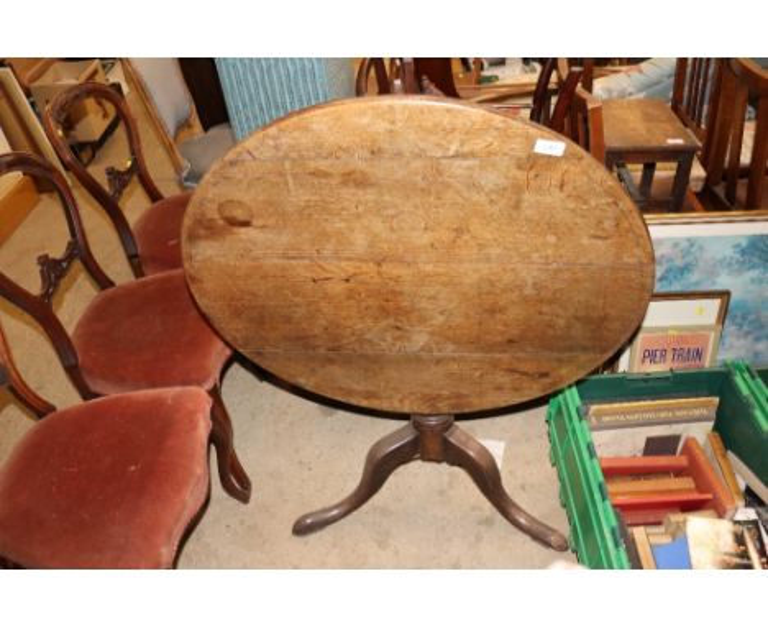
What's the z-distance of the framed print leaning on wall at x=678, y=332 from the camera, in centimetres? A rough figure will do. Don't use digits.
two hundred eleven centimetres
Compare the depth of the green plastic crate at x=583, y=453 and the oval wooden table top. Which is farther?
the green plastic crate
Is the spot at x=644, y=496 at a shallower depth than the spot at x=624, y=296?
nope
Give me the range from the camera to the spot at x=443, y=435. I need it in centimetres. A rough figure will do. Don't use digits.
one hundred ninety-one centimetres
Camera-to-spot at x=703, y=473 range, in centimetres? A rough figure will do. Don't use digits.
one hundred ninety-four centimetres
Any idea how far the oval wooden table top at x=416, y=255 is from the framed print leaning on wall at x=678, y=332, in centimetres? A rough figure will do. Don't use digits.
ninety centimetres
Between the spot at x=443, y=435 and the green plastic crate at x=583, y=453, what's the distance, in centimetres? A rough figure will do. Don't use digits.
twenty-eight centimetres
